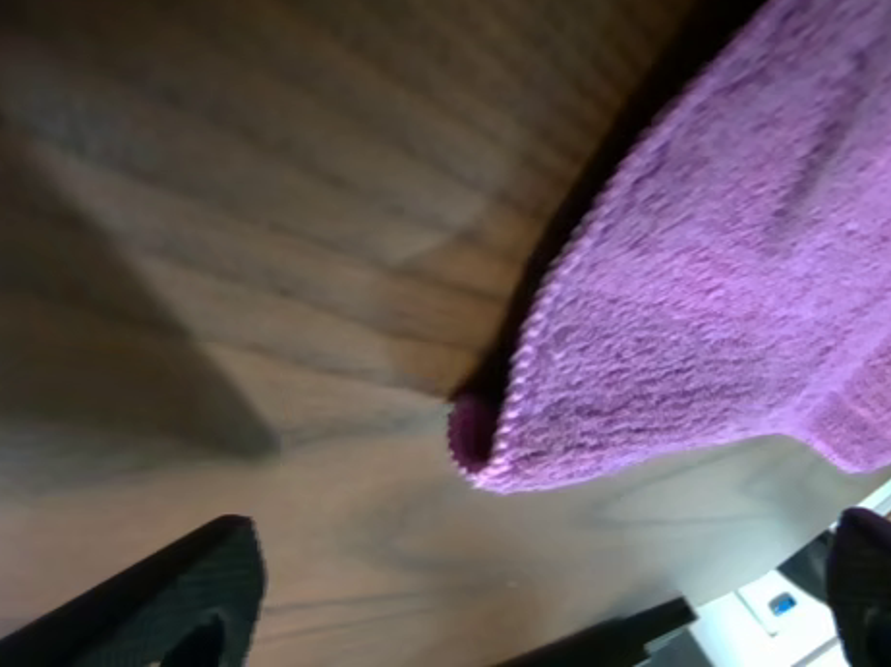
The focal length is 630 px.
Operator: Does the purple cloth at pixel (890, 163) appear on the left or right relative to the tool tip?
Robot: right
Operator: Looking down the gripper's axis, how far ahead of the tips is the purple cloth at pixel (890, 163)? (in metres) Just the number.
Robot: 0.063
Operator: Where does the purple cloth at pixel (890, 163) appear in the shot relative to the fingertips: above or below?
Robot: above
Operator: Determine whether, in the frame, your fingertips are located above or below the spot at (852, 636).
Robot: above
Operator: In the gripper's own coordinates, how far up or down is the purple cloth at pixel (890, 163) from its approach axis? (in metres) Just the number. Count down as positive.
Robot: -0.044
